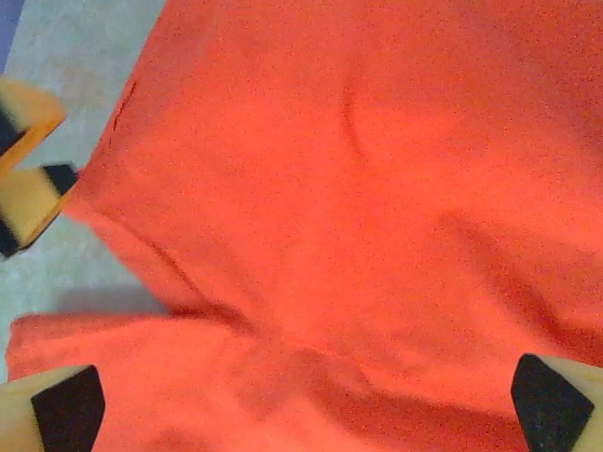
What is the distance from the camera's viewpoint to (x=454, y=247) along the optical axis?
0.252 m

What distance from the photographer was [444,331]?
0.246 metres

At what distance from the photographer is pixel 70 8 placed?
1.556 ft

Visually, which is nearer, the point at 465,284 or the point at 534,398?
the point at 534,398

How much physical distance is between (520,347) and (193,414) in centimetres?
22.0

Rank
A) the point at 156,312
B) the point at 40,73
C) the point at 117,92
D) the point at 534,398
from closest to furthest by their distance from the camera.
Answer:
the point at 534,398, the point at 156,312, the point at 117,92, the point at 40,73

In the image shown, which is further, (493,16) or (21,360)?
(21,360)

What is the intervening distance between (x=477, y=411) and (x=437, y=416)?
0.021 metres

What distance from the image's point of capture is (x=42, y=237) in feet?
1.396

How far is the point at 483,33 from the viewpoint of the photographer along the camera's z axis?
26.5 cm

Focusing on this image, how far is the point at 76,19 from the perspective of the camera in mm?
465

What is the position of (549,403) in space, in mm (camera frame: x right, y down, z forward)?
(48, 35, 82)

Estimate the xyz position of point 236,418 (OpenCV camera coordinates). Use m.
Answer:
(-0.043, 0.127, 0.281)

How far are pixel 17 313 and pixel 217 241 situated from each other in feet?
0.827

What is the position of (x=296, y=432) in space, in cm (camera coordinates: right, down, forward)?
(-0.3, 12.3, 25.4)

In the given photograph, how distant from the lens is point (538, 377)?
0.085m

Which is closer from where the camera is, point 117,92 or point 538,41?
point 538,41

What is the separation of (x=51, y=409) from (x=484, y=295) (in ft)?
0.728

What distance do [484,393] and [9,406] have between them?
0.226 meters

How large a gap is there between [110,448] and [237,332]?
13.6cm

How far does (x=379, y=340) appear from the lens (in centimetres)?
26.3

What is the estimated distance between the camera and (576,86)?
238 millimetres

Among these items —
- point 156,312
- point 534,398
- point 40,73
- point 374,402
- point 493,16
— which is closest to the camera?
point 534,398
